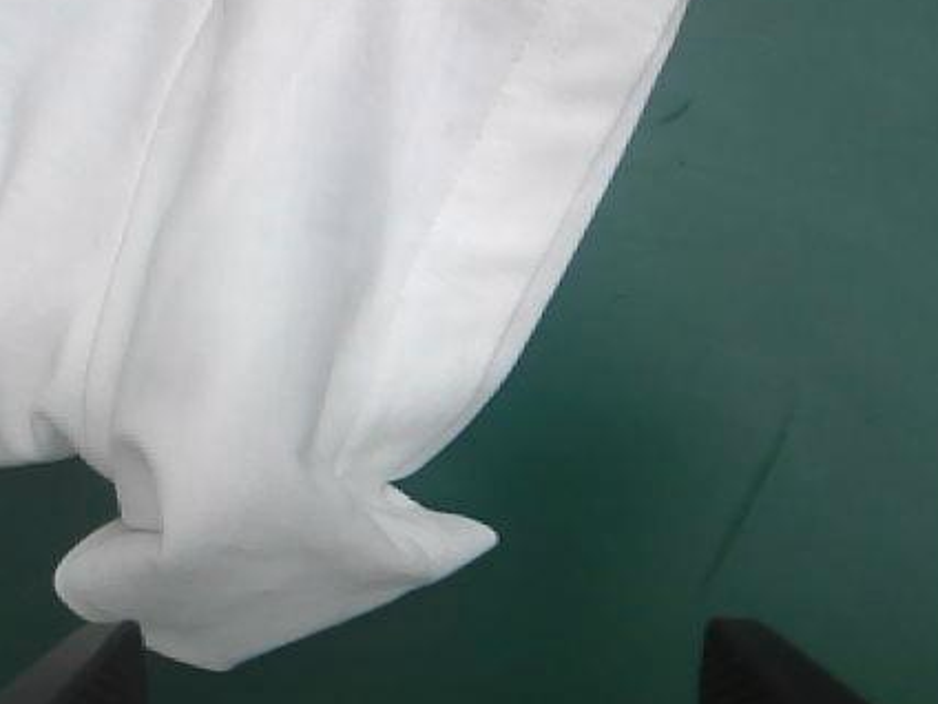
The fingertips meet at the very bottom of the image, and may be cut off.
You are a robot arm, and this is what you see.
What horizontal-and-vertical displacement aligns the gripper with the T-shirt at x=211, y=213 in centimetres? Lining the jaws up with the T-shirt requires a translation of 3.9 cm to the left and 3.4 cm up.
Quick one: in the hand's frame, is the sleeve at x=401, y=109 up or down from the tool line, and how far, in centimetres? In the gripper's own frame, the vertical correction needed to align with the sleeve at x=401, y=109 is 5.2 cm up.
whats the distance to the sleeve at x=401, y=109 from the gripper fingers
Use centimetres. Straight-line range from the fingertips to the sleeve: 13.5 cm.
